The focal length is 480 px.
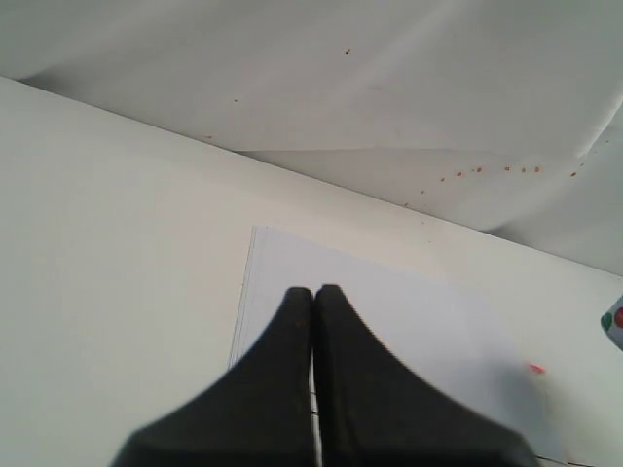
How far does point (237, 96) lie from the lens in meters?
0.623

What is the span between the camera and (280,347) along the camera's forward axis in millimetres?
85

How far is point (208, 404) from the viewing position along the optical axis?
0.216 ft

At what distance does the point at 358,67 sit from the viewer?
602 mm

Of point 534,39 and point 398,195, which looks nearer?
point 534,39

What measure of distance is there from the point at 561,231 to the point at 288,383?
838 millimetres

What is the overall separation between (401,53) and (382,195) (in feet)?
0.737

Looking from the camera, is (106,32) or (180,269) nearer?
(180,269)

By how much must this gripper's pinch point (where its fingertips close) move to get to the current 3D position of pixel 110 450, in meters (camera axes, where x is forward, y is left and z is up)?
(0.170, 0.121, -0.111)

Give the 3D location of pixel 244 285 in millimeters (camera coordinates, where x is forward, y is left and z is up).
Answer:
(459, 63, -71)

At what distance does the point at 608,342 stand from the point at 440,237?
0.254m

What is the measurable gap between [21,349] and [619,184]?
794 millimetres

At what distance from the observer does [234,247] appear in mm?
500

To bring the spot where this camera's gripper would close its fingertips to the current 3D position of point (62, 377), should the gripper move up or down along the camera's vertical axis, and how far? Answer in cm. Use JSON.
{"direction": "down", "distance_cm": 7.7}

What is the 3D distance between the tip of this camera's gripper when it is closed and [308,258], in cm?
41.7

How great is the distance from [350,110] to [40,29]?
383 mm

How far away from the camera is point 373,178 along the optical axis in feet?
2.360

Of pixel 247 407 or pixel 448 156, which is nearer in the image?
pixel 247 407

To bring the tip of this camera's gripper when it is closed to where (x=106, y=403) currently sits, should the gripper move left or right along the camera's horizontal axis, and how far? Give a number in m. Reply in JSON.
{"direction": "left", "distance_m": 0.133}

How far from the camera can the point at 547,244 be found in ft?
2.681

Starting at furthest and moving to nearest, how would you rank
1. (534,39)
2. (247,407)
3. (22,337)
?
(534,39)
(22,337)
(247,407)

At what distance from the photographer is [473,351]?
1.679 feet

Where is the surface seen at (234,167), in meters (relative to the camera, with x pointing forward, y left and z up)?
(0.645, 0.102, 0.059)

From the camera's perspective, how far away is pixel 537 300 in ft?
2.185

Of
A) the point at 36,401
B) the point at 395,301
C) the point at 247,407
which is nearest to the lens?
the point at 247,407

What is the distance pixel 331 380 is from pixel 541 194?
0.760 metres

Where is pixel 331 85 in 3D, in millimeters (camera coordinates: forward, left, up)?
(617, -27, 163)
